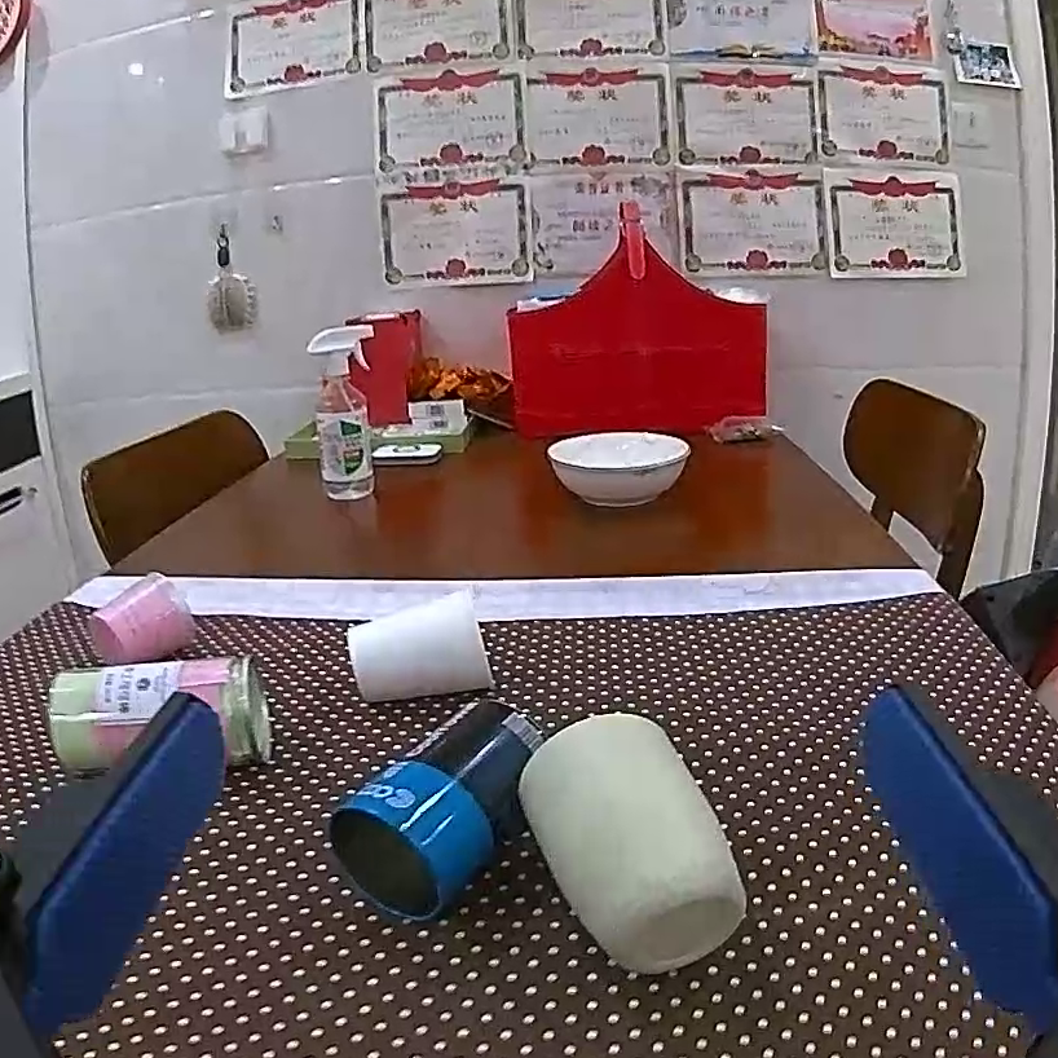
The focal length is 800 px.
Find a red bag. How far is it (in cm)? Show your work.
Location: (638, 364)
Opposite edges: (506, 323), (766, 316)
Size in pixels = sqrt((766 - 506)^2 + (323 - 316)^2) = 260 px
Actual size ≈ 41.3 cm
Depth = focal length * actual size / size in pixels = 800 * 41.3 / 260 = 127.1 cm
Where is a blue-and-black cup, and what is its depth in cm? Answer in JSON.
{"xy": [431, 816], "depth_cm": 31.9}
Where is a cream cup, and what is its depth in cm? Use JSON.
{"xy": [638, 842], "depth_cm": 29.3}
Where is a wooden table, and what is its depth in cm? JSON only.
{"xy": [515, 512], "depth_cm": 91.8}
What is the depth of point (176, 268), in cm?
144.5
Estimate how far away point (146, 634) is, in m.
0.548
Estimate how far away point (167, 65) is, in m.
1.334
